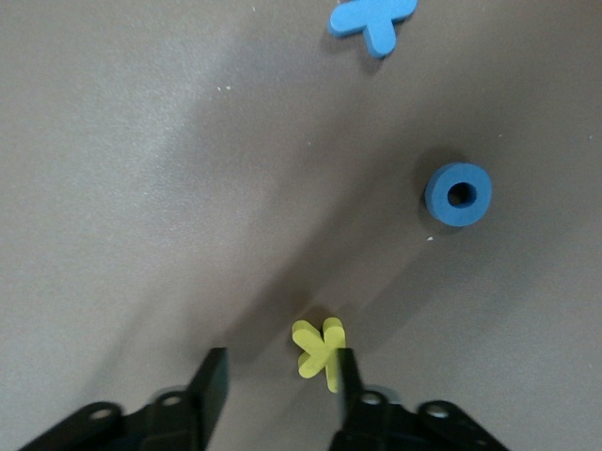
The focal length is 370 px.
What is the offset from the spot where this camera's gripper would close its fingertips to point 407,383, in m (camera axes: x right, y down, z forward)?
(0.059, 0.010, 0.005)

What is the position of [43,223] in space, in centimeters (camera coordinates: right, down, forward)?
(-10.1, -0.2, 14.0)

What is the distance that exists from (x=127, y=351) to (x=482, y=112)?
0.579 feet

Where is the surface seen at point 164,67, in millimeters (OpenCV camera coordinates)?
(-50, -58, 130)

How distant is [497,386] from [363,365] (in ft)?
0.221

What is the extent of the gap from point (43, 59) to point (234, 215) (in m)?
0.085

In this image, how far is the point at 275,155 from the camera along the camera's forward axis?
140 mm

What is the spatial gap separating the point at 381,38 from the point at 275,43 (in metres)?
0.038

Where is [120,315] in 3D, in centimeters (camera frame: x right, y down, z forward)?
(-7.7, 3.6, 15.2)

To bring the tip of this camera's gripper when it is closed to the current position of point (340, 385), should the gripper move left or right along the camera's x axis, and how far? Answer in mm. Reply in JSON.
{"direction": "right", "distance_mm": 24}

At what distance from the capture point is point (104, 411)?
4.20 inches

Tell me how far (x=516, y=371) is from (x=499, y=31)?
0.490 feet

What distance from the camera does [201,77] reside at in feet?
0.432

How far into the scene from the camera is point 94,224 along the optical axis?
142mm

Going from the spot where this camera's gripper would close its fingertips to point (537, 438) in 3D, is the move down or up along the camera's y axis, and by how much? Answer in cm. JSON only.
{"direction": "down", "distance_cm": 4.3}

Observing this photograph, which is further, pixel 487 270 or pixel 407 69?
pixel 487 270

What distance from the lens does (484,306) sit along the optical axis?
0.162 metres

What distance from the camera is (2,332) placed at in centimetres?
15.0

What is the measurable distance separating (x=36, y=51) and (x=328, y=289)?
139 millimetres

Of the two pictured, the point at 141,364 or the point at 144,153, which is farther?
the point at 141,364

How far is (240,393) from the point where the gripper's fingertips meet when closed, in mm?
22

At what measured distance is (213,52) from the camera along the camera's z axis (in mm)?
130

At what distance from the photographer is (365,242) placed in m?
0.151

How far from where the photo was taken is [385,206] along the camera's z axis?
148 millimetres

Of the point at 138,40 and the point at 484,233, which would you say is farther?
the point at 484,233
